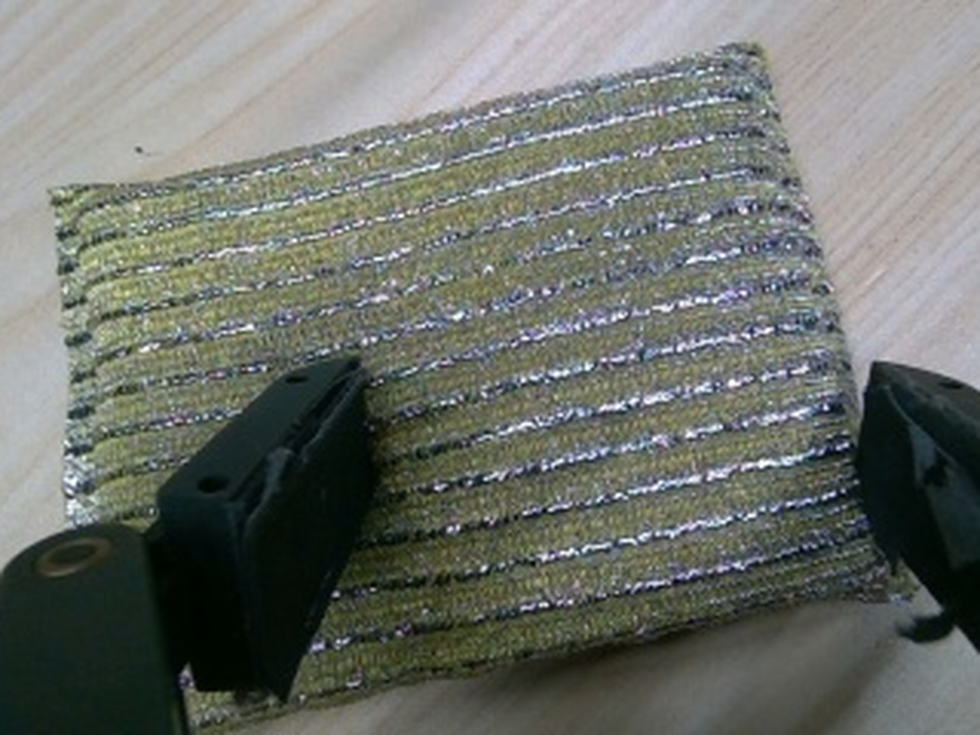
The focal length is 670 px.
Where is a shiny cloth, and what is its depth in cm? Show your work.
Position in the image: (546, 246)
Edges: (397, 128), (503, 663)
Span in pixels = √((503 - 397)² + (663 - 128)²) = 545 px
Real span ≈ 9.2 cm
Depth = focal length · real span / span in pixels = 670 · 9.2 / 545 = 11.3 cm
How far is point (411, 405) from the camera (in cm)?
10.6
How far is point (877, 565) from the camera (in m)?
0.10
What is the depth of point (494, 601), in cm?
10.2
